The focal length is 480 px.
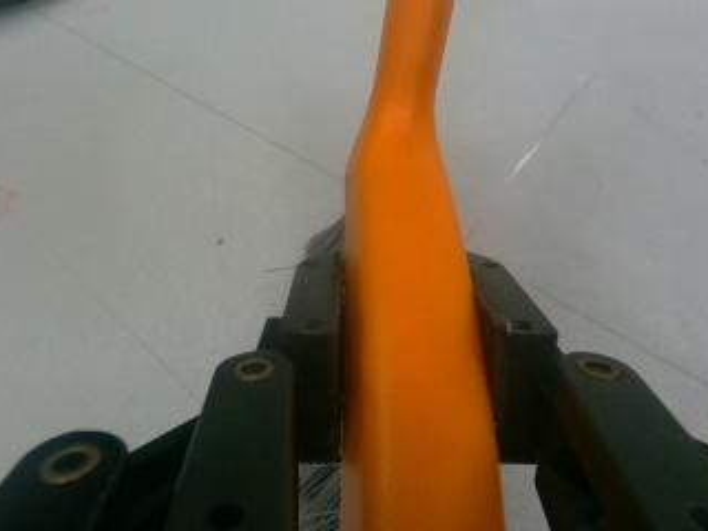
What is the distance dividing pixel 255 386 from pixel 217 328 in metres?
0.10

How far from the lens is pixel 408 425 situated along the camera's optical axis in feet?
0.24

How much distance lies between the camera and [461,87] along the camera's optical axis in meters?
0.20

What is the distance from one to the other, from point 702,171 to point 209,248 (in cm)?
17.6

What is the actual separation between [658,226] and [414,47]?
100mm

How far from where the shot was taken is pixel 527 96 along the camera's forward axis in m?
0.19

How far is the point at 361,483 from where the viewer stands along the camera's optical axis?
0.07 metres

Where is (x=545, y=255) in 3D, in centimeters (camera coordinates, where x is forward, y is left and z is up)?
(15.7, -6.3, 0.3)

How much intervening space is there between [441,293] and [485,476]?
0.03 metres

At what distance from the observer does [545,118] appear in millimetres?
185

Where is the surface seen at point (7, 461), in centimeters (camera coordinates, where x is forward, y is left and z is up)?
(15.3, 11.2, -6.3)

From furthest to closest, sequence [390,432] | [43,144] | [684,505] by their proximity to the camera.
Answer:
[43,144]
[390,432]
[684,505]

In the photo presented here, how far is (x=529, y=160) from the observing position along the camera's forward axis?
177mm

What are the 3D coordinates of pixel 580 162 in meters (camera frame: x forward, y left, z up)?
(0.172, -0.081, 0.037)

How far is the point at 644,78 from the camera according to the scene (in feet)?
0.61

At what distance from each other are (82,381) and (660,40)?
0.26 meters

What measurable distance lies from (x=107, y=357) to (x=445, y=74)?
6.84 inches

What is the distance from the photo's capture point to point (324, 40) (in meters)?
0.23

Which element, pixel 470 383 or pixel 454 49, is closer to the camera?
pixel 470 383

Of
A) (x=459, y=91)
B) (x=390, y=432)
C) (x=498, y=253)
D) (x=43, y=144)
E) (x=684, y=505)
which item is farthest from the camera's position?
(x=43, y=144)

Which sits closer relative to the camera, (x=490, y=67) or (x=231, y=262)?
(x=231, y=262)

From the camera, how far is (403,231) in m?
0.10

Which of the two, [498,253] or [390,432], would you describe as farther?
[498,253]
